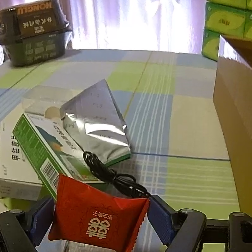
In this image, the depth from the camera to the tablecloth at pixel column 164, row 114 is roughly 0.389 metres.
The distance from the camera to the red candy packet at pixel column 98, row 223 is 0.127 metres.
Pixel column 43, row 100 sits 0.435 metres from the camera.
